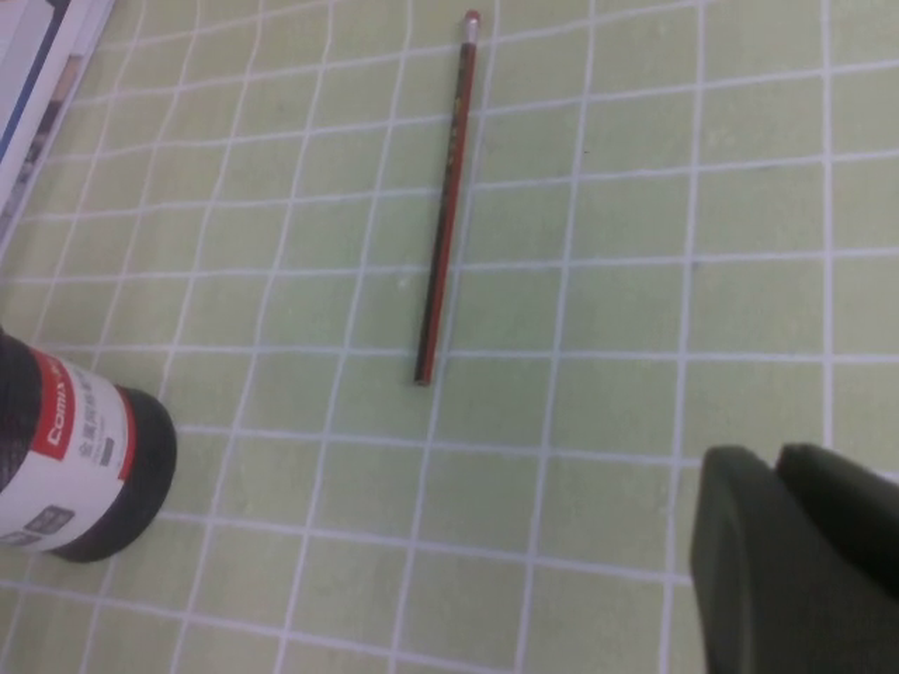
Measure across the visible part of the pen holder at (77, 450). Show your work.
Actual span ≈ 8.4 cm
Edges: (88, 372), (88, 562)
Apparent span = 562 - 372 = 190 px
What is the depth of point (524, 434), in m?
0.324
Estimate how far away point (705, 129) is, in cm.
34.3
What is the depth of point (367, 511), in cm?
33.9
